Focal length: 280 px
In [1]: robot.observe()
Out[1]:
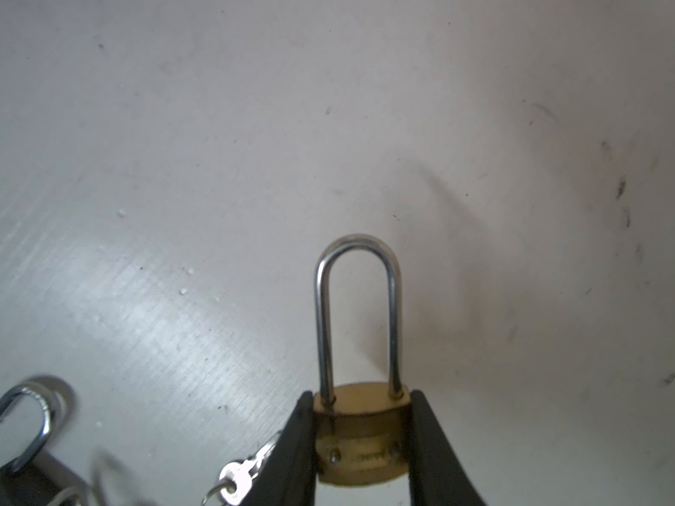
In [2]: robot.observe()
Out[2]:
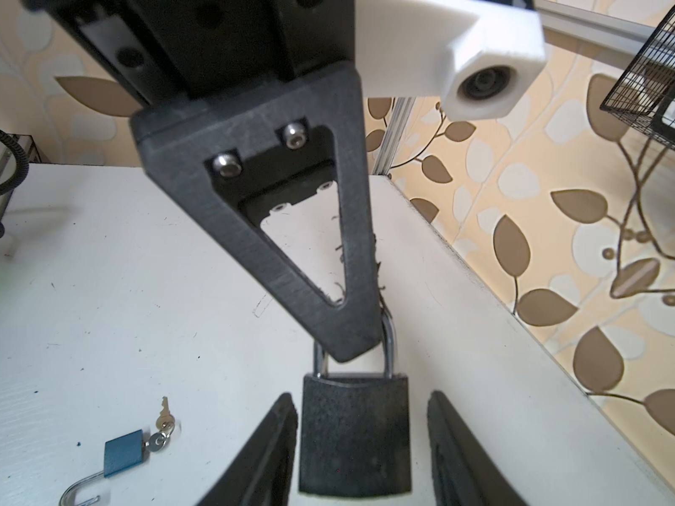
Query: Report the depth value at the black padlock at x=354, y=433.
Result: Estimated at 7.8 centimetres.
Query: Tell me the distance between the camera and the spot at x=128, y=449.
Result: It's roughly 25.7 centimetres from the lens.
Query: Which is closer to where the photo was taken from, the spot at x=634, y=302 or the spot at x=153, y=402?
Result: Looks like the spot at x=153, y=402.
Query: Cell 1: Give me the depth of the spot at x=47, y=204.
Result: Looks like 13.1 centimetres.
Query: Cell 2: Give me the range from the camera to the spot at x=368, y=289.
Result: The depth is 8.3 centimetres.
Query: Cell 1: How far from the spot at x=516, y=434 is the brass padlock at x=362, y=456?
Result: Somewhere around 9.9 centimetres.
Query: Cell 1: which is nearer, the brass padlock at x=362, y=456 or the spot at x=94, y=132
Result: It looks like the brass padlock at x=362, y=456 is nearer.
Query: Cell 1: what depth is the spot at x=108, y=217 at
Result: Close to 13.1 centimetres.
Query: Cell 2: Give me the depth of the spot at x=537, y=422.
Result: Approximately 37.2 centimetres.
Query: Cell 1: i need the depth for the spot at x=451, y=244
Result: Its depth is about 12.7 centimetres.
